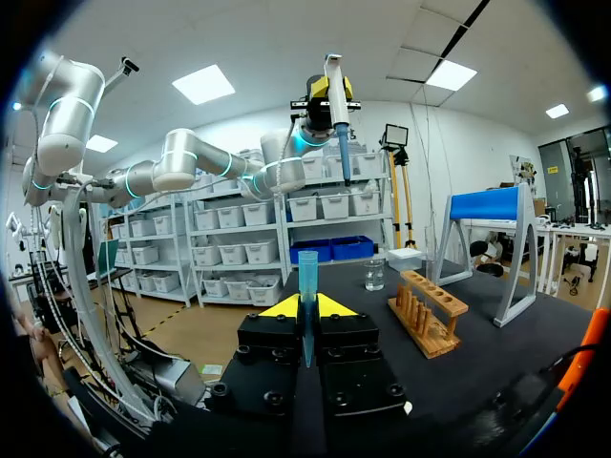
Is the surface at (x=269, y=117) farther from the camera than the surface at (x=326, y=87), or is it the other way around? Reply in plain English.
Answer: The surface at (x=269, y=117).
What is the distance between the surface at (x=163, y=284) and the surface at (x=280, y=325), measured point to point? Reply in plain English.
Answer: It's about 10.1 feet.
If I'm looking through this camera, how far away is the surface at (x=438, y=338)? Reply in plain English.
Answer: I'd estimate 0.8 feet.
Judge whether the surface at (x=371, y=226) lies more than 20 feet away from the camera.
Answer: no
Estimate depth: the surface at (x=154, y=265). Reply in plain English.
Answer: Maybe 7.1 feet.
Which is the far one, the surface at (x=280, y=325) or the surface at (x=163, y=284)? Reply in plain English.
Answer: The surface at (x=163, y=284) is the farther one.
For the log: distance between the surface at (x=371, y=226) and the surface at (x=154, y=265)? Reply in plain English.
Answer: They're about 10.1 feet apart.
